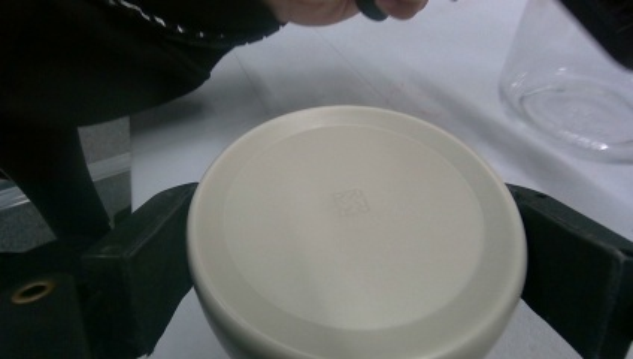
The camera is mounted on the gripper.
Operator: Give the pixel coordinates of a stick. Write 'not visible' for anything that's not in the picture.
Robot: not visible
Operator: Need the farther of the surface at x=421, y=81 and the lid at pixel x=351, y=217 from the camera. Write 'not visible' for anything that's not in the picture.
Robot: It would be the surface at x=421, y=81.
